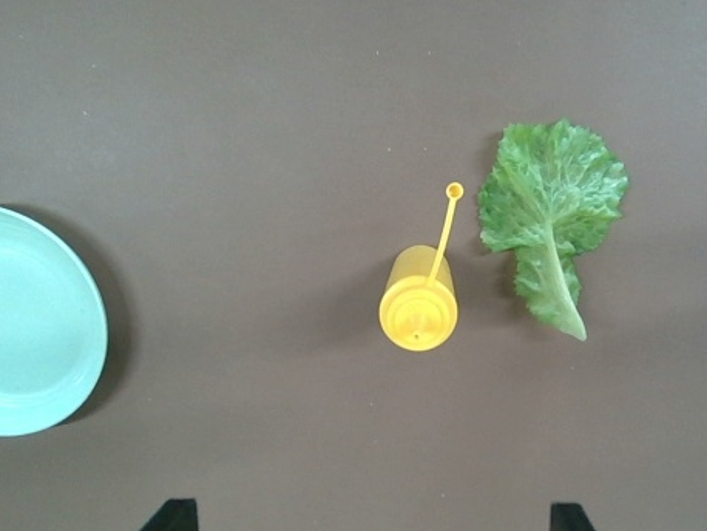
(1) In image coordinates where x increases rightward, what sign, negative or positive, does the horizontal displacement from the green lettuce leaf to the yellow squeeze bottle at pixel [420, 300] have?
Solution: Negative
(2) If the green lettuce leaf were slid straight toward the yellow squeeze bottle at pixel [420, 300], would it move left or right across the image?
Solution: Left
